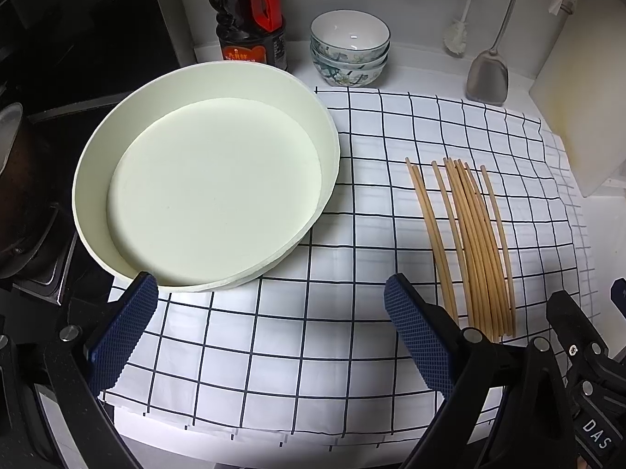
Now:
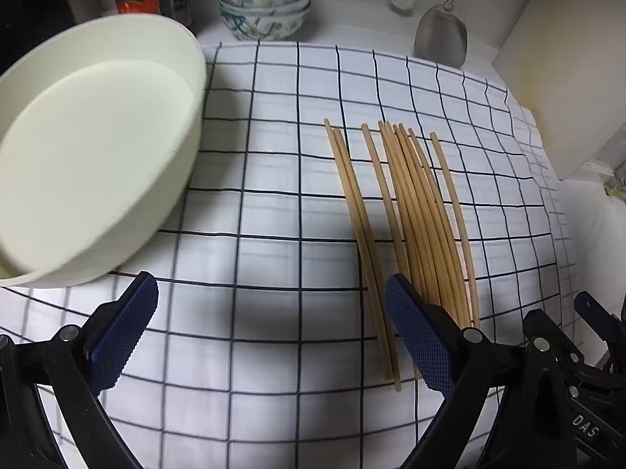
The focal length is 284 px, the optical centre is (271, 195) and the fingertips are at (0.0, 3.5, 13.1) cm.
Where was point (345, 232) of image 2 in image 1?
[424, 243]
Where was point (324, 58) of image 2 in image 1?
[400, 104]
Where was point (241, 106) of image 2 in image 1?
[343, 146]
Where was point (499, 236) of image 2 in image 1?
[531, 246]
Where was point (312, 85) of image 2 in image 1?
[394, 128]
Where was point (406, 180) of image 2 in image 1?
[464, 204]
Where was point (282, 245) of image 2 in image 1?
[382, 253]
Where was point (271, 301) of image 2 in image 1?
[374, 293]
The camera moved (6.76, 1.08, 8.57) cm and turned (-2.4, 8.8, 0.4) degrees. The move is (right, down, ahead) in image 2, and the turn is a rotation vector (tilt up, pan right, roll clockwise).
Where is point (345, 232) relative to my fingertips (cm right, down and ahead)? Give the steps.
Match in image 1: (424, 243)
Lens distortion: too large to triangulate
Depth: about 22.2 cm
Right of the camera: about 6.0 cm
Down from the camera: about 3.0 cm
Offset = (right, down, depth) - fingertips = (6.0, 3.0, 22.2) - (0.0, 3.5, 13.1) = (6.0, -0.5, 9.1) cm
Between the fingers? no
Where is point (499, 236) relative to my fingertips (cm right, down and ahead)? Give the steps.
Match in image 1: (531, 246)
Lens distortion: too large to triangulate
Depth: about 22.7 cm
Right of the camera: about 24.2 cm
Down from the camera: about 4.4 cm
Offset = (right, down, depth) - fingertips = (24.2, 4.4, 22.7) - (0.0, 3.5, 13.1) = (24.2, 0.9, 9.6) cm
Between the fingers? no
